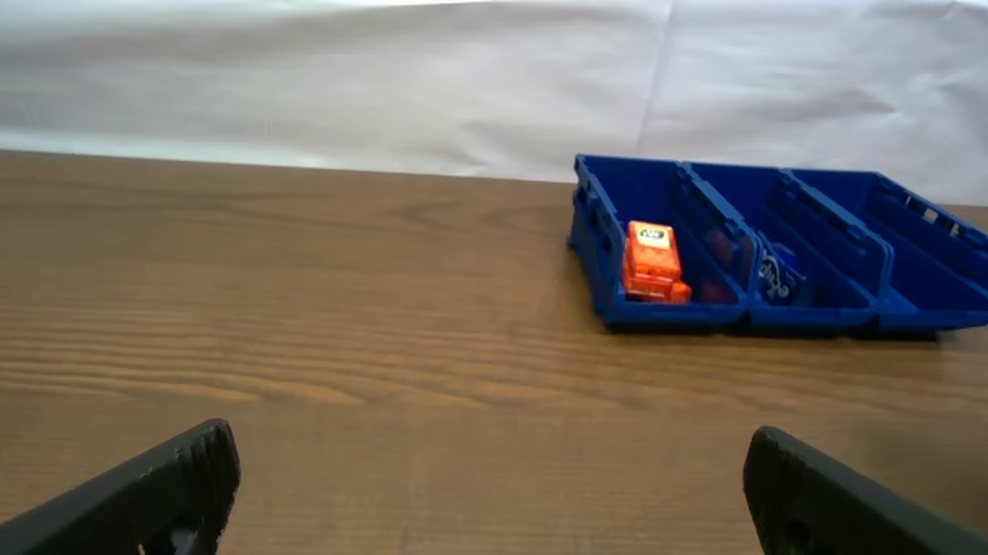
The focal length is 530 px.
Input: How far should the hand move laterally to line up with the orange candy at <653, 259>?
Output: Right by 11.4 centimetres.
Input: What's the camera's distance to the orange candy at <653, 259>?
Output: Around 40.5 centimetres.
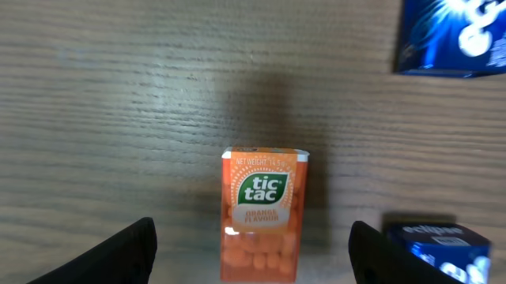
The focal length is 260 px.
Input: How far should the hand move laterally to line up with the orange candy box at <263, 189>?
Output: Right by 0.5 centimetres.
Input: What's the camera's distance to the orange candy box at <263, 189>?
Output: Around 11.0 centimetres.
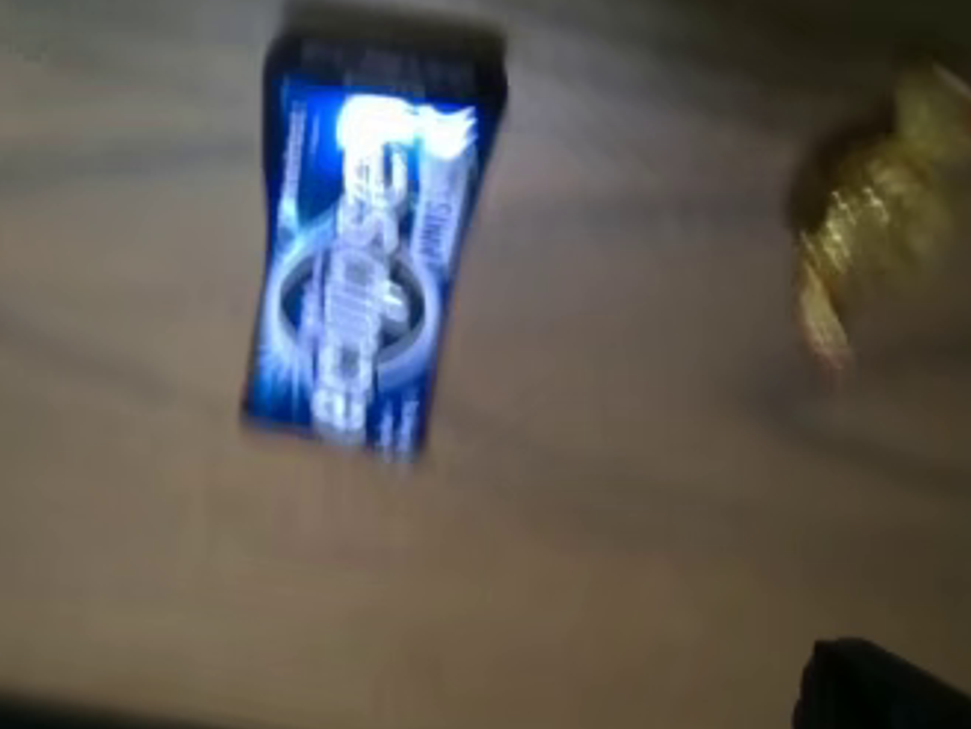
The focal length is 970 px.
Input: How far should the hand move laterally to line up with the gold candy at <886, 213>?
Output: Right by 9.1 centimetres.
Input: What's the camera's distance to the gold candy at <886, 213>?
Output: Around 17.0 centimetres.
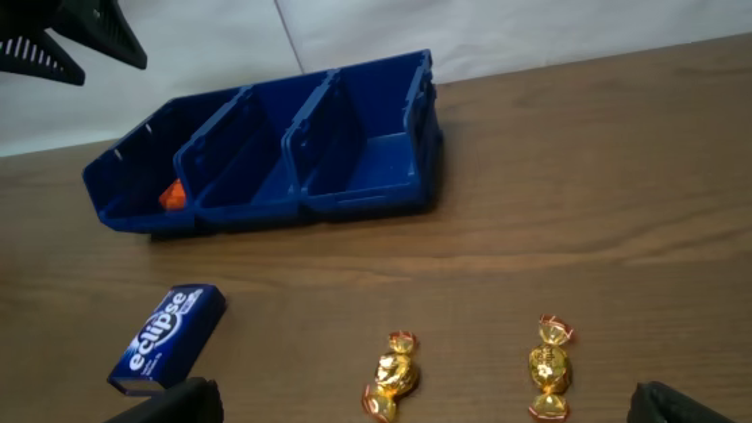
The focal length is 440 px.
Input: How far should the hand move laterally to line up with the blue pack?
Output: Left by 17.2 centimetres.
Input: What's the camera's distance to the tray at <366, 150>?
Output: Around 46.4 centimetres.
